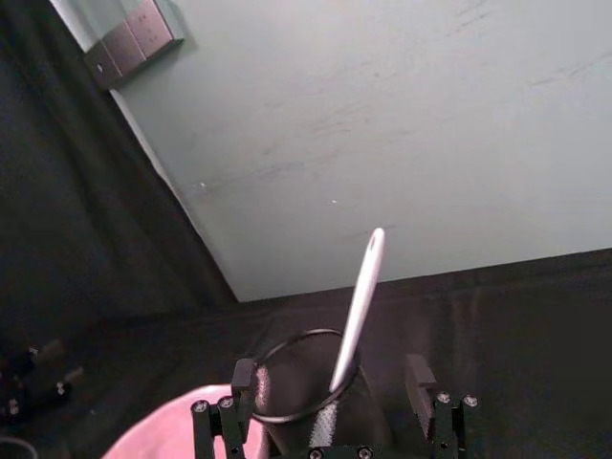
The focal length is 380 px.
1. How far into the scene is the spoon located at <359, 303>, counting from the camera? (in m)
I'd estimate 0.251m.
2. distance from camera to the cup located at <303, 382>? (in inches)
12.1in from the camera.
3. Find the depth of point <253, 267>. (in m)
Somewhere near 1.032m.
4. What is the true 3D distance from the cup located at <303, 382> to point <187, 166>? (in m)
Close to 0.768m.
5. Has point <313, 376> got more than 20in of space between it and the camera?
no
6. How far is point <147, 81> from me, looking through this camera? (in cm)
Depth: 87.9cm.
